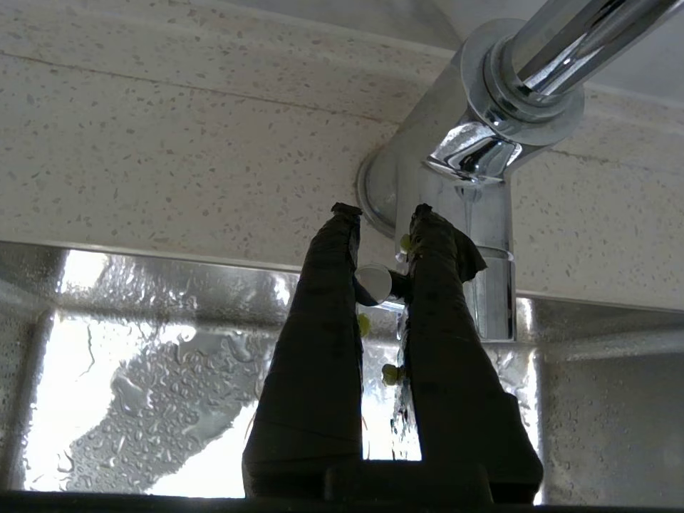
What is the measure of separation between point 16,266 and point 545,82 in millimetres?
266

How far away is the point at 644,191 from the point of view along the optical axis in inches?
10.96

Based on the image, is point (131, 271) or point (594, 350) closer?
point (131, 271)

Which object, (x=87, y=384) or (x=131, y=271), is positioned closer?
(x=131, y=271)

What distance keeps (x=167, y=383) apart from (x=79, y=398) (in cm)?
6.9

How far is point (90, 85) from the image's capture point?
0.222 metres

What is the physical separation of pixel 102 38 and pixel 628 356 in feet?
1.366

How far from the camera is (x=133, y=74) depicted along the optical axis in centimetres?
22.5

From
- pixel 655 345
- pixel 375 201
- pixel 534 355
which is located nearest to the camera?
pixel 375 201

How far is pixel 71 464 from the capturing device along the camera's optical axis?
360 mm

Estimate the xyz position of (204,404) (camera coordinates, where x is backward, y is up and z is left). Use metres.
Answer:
(-0.394, -0.127, 0.119)

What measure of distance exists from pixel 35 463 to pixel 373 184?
34.5 centimetres

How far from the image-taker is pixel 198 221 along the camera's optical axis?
22.5 centimetres

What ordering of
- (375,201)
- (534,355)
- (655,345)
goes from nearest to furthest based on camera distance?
(375,201), (655,345), (534,355)

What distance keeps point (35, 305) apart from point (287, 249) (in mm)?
233

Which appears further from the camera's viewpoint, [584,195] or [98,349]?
[98,349]

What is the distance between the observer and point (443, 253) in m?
0.118

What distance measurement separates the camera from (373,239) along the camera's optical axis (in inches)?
9.55

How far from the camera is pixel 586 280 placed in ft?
0.863

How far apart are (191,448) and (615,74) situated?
1.300 feet

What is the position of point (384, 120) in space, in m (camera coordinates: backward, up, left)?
(-0.248, 0.072, -0.022)

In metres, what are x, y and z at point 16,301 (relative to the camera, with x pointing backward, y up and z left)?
(-0.313, -0.031, 0.227)

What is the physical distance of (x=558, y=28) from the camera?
0.119 m
